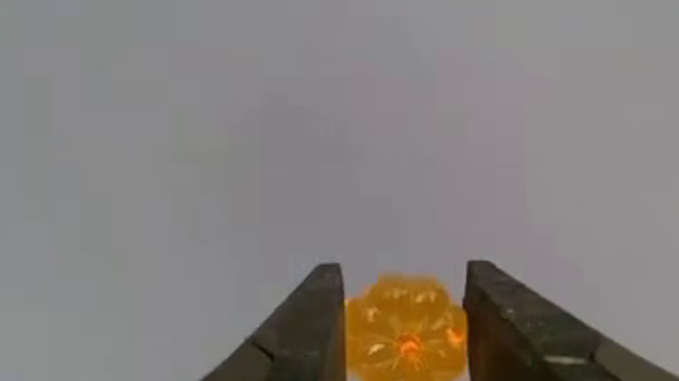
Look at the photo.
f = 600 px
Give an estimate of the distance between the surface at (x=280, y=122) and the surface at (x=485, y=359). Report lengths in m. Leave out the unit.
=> 0.085
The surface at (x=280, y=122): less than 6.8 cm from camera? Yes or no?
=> No
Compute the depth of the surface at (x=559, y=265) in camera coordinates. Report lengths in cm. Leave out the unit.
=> 15.9
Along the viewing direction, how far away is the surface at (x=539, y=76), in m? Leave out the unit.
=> 0.154
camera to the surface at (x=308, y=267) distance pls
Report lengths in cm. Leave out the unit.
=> 15.7
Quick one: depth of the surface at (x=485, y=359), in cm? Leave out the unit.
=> 9.0
